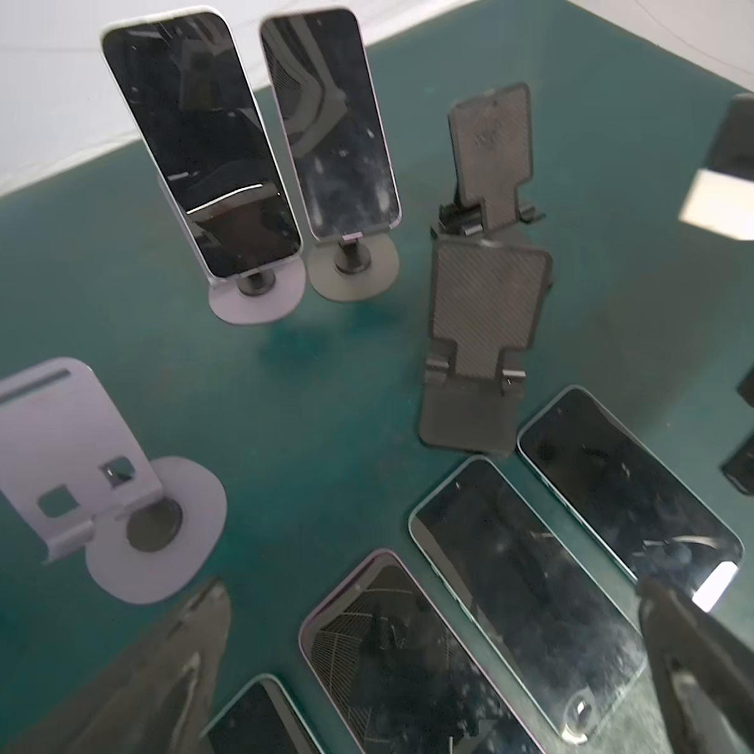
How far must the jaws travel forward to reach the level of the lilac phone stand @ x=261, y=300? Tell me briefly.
29 centimetres from the fingertips.
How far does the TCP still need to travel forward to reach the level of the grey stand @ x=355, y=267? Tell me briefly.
Approx. 31 centimetres.
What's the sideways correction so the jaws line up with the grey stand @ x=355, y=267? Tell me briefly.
6 centimetres left or so.
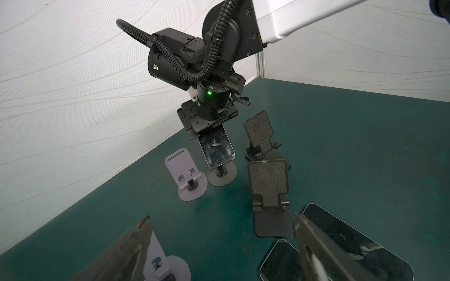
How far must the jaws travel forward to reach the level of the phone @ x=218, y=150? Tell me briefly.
27 centimetres from the fingertips.
